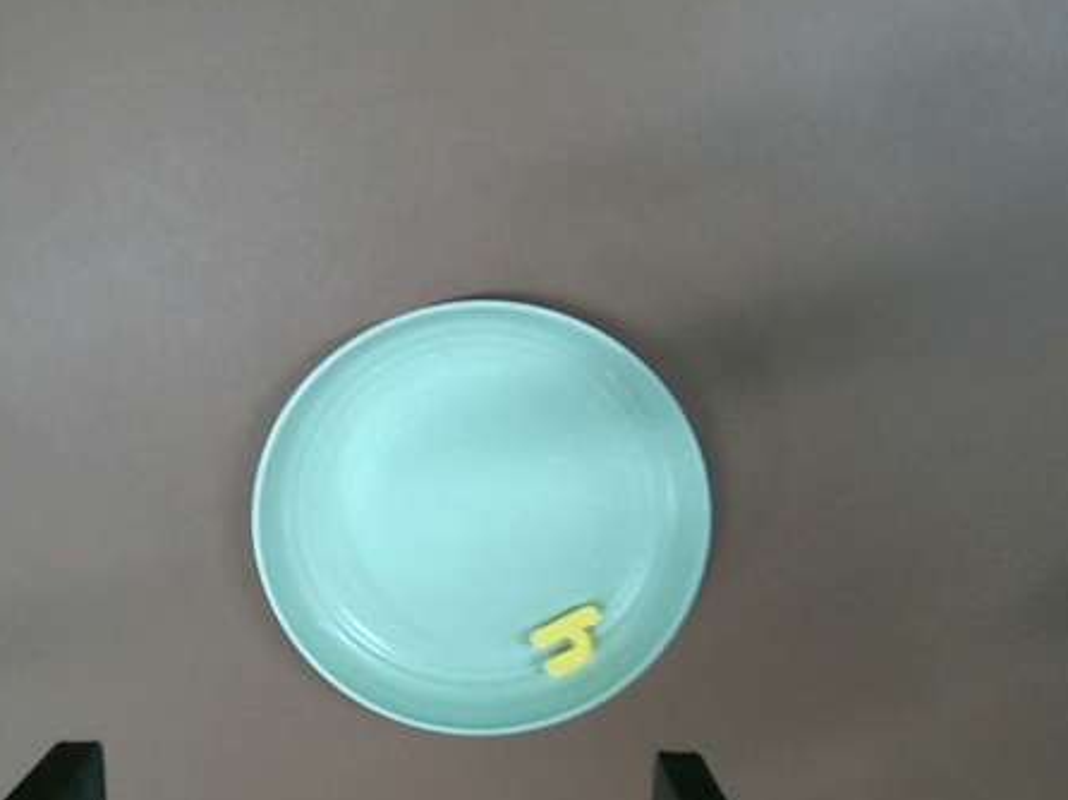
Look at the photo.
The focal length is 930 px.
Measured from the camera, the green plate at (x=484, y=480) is 42.2 centimetres away.
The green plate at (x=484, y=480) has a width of 19.8 centimetres.
